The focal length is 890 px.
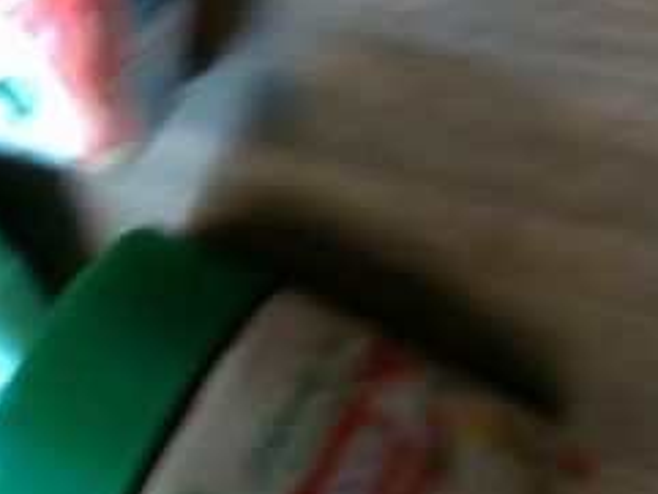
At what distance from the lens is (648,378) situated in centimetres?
14.2

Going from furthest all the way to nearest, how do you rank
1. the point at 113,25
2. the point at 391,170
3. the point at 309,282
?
1. the point at 309,282
2. the point at 391,170
3. the point at 113,25

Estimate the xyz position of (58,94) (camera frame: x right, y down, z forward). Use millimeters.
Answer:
(-37, -21, 118)

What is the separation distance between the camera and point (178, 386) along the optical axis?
0.400ft

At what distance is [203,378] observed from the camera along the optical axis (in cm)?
12.4

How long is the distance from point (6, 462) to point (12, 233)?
0.07 metres

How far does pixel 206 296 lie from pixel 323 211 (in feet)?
0.09

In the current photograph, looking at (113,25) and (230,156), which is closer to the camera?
(113,25)

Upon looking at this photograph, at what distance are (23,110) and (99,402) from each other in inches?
1.68

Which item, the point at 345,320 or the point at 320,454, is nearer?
the point at 320,454

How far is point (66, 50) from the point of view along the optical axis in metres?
0.11

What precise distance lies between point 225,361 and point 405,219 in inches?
1.46

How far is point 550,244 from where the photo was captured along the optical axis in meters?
0.13

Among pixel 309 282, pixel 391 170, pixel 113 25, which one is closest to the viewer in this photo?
pixel 113 25

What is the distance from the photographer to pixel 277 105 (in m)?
0.14

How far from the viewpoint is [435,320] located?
152 millimetres

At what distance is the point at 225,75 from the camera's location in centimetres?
13.8

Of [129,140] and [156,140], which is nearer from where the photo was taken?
[129,140]

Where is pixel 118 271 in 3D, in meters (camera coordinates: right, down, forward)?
(-0.032, 0.004, 0.133)

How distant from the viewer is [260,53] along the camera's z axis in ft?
0.44

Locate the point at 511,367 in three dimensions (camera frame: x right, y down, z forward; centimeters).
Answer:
(3.0, 2.0, 15.2)

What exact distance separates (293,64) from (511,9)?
0.107 feet

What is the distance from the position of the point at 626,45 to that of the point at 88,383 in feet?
0.27
